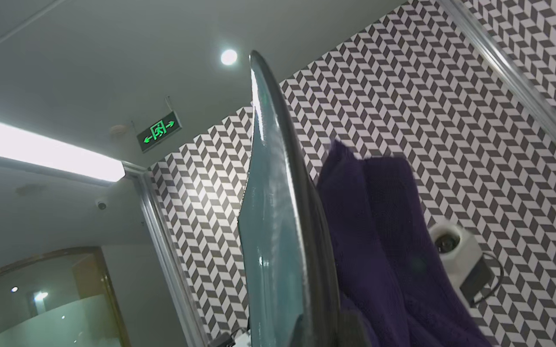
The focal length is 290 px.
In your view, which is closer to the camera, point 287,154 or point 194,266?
point 287,154

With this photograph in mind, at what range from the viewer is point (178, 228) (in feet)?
2.727

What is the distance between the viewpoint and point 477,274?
0.657 ft

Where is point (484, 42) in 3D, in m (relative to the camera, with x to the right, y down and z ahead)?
(0.528, -0.314, 0.676)

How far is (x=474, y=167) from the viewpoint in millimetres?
664

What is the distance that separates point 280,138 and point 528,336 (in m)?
0.790

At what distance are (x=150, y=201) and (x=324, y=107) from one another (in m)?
0.550

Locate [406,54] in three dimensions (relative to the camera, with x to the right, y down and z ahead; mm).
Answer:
(358, -307, 754)

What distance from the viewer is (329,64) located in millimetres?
809

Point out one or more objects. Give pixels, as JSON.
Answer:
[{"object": "purple cloth", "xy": [390, 271]}, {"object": "plate", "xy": [275, 226]}]

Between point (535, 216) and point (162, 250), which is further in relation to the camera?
point (162, 250)

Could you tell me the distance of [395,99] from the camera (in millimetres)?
741

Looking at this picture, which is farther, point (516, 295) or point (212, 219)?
point (212, 219)

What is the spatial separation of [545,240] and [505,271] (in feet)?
0.358

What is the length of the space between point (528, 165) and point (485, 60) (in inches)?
10.49

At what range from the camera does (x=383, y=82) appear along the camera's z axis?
758mm

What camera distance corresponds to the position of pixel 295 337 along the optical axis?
0.232 ft

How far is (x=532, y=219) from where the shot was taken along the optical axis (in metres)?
0.614
